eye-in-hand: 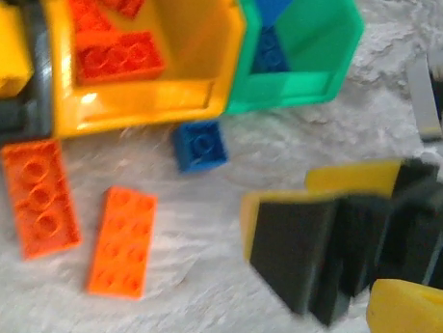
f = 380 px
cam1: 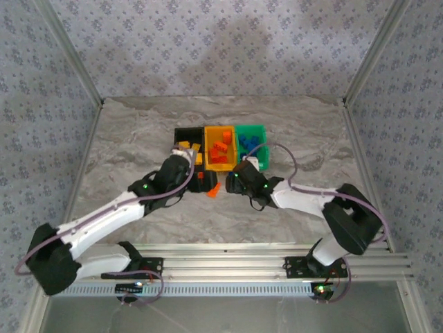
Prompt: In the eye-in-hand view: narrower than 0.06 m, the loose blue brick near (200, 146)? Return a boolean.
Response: True

